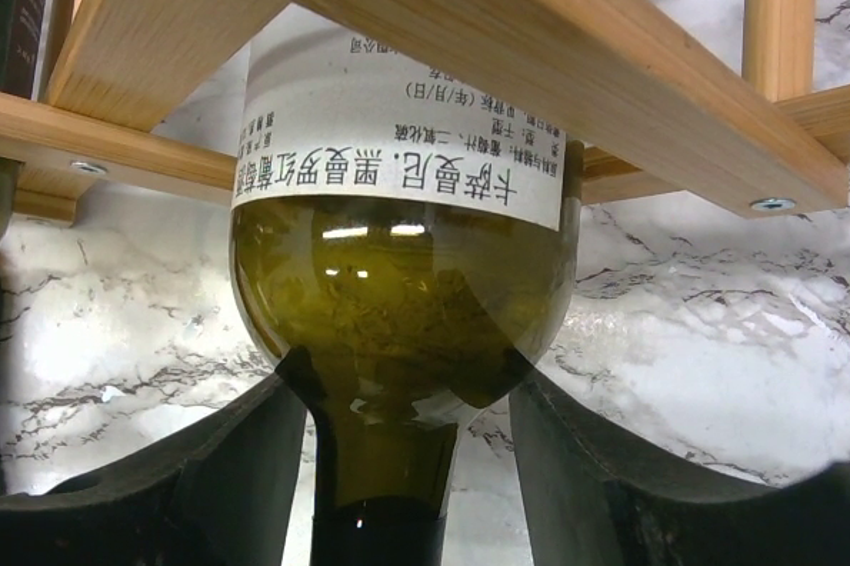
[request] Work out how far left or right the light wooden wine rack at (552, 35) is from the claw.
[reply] Right: 19 mm
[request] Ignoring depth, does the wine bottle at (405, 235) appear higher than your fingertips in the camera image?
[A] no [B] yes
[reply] B
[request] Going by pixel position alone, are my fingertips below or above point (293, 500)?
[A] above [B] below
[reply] A
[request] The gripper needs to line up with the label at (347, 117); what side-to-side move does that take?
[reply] Left: 7 mm
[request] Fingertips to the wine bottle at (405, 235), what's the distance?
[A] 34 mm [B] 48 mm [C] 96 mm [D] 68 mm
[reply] D
